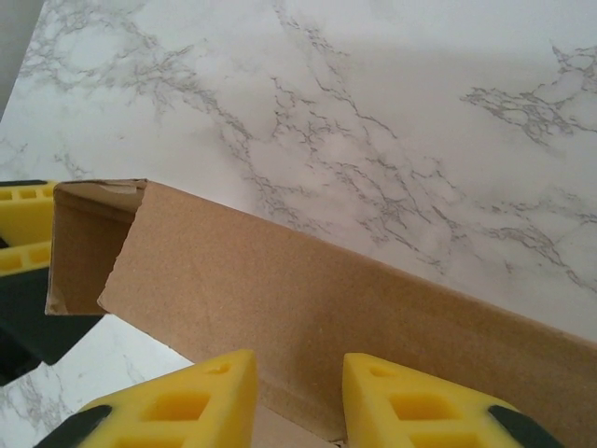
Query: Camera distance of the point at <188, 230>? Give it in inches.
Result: It's about 4.7in away.
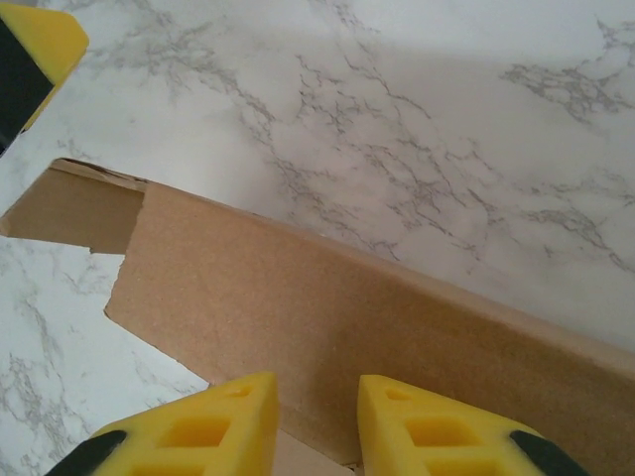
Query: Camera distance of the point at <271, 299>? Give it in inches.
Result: It's about 4.2in away.
